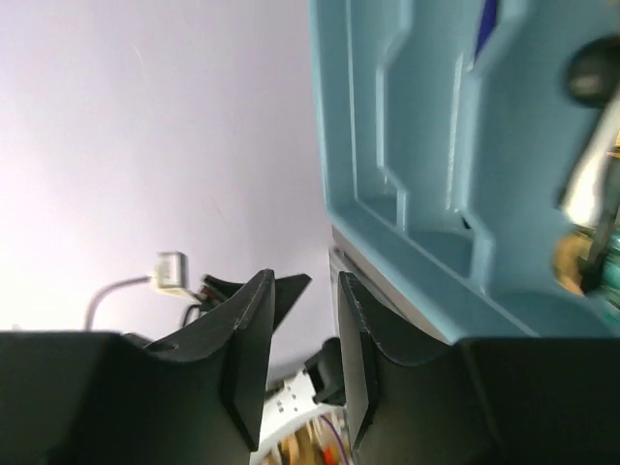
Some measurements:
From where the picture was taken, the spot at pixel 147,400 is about 44 mm away.
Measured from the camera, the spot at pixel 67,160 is 614 mm away.
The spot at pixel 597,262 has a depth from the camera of 232 mm.
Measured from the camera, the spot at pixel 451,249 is 355 mm away.
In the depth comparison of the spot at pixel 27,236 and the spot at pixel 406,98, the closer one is the spot at pixel 406,98.
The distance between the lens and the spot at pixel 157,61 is 595 mm.
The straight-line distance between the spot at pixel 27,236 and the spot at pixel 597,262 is 780 mm.
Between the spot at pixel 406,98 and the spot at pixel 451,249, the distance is 144 mm.
